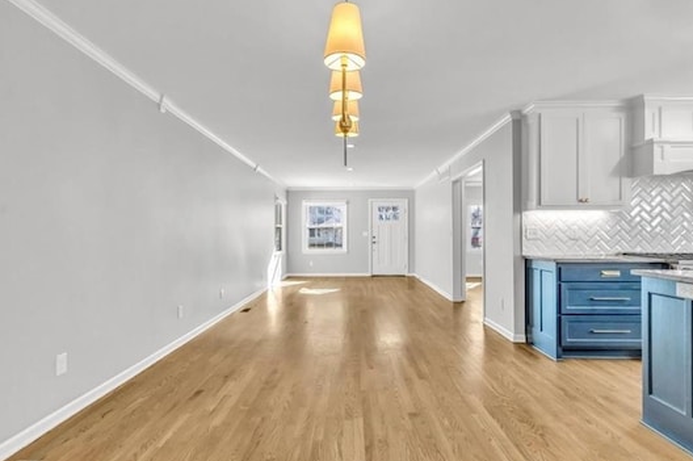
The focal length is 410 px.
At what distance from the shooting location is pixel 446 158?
6626 mm

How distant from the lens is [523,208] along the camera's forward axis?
13.8 feet

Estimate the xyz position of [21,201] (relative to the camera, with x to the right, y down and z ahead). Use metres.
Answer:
(-1.72, -0.15, 2.14)

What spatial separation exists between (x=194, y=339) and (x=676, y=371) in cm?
403

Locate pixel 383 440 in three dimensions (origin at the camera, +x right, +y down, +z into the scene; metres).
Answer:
(0.20, 1.14, 2.19)

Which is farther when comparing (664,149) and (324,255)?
(324,255)

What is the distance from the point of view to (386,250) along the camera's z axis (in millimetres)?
10522

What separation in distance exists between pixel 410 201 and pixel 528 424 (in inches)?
329

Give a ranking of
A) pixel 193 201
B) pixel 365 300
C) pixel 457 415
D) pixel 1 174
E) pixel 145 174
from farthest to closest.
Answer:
pixel 365 300 > pixel 193 201 > pixel 145 174 > pixel 457 415 > pixel 1 174

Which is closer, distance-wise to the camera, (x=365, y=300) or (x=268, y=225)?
(x=365, y=300)

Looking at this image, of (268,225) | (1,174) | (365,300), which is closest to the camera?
(1,174)

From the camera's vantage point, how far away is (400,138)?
17.5 feet

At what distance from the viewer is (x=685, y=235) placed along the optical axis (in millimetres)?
4142

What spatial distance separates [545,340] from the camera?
12.5ft

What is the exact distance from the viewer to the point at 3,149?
204cm

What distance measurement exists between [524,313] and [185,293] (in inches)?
139

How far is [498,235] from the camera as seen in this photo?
15.3 feet

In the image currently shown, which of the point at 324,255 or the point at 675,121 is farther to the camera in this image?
the point at 324,255

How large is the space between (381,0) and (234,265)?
446 centimetres

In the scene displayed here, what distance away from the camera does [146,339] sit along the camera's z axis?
341 cm

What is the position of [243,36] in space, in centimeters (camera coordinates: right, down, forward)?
(-67, -125, 262)

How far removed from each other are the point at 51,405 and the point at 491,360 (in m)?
3.25

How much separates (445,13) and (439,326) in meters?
3.58
